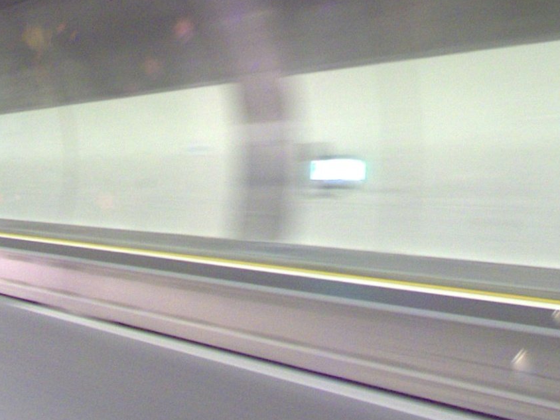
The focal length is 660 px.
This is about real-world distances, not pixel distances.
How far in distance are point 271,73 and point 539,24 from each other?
4916mm

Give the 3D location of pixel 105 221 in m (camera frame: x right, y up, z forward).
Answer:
(-4.07, -0.26, 15.69)

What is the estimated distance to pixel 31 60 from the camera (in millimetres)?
16759

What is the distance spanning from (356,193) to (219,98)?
12.1 feet

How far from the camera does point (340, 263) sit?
981cm

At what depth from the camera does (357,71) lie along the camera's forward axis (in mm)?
10719

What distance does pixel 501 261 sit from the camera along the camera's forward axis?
9151mm

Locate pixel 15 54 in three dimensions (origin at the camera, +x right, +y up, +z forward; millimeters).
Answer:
(-6787, 3898, 16928)

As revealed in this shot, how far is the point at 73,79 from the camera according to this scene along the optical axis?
16.1 m

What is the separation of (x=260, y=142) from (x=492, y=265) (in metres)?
5.17

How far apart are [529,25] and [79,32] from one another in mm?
10059

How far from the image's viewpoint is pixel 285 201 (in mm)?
12079

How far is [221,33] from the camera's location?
12.3 meters

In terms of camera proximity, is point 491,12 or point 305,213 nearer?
point 491,12

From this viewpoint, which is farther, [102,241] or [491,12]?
[102,241]

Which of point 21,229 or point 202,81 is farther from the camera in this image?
point 21,229

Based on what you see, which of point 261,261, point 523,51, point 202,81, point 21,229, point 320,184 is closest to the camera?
point 523,51

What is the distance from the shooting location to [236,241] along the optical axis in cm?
1240

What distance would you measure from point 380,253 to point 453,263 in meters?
1.40

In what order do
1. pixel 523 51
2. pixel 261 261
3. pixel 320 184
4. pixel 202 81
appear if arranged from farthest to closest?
pixel 202 81 > pixel 320 184 > pixel 261 261 > pixel 523 51

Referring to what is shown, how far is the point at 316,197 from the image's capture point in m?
11.6

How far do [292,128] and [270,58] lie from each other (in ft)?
4.27

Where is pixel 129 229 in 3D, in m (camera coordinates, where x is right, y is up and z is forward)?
(-3.37, -0.43, 15.05)
